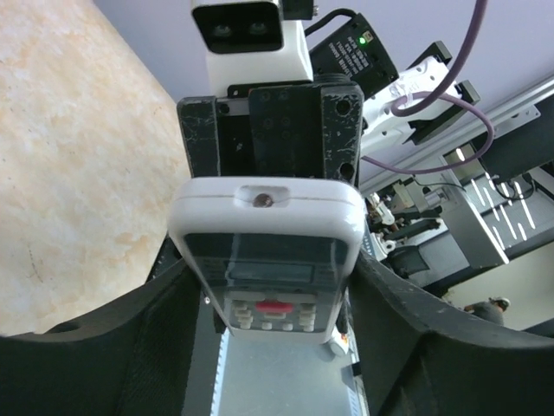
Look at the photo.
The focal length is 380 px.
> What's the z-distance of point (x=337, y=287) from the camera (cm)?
About 11.6 cm
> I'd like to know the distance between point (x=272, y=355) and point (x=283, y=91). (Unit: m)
About 0.427 m
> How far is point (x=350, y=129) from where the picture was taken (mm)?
About 195 mm
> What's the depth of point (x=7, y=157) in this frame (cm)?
About 32.2 cm
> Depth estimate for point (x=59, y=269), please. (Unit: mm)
About 310 mm
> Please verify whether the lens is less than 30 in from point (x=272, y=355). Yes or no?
Yes
